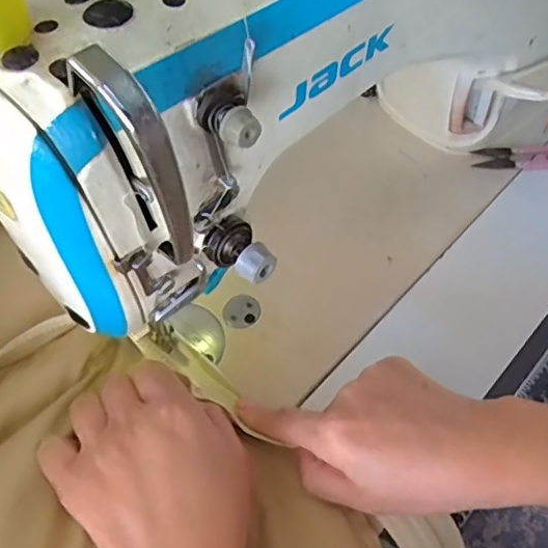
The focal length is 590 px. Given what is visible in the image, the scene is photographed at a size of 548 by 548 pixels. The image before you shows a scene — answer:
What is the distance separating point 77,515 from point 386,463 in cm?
14.3

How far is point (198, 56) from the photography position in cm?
22.2

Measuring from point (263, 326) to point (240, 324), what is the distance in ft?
0.051

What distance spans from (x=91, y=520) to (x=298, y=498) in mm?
103

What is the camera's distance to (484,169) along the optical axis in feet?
1.484

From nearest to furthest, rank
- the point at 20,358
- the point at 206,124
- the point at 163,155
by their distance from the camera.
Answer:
the point at 163,155
the point at 206,124
the point at 20,358

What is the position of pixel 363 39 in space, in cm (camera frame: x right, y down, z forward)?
(4.3, -11.2, 27.5)

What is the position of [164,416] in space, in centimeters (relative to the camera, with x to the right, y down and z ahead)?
(-5.1, 6.8, 30.0)

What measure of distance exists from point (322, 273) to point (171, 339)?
0.113m

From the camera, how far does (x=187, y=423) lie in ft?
0.982

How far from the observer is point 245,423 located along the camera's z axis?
0.353 m

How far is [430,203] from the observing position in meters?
0.444

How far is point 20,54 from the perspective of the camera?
0.212m

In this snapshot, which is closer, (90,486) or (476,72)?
(90,486)

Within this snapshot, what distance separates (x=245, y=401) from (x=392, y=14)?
0.233 m

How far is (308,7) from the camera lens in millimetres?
240

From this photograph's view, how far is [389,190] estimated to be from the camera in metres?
0.459

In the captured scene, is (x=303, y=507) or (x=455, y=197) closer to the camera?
(x=303, y=507)

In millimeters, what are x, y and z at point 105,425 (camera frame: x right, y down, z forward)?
(-81, 74, 311)

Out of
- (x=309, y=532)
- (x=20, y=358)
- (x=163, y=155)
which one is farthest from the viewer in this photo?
(x=20, y=358)

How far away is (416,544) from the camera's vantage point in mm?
318
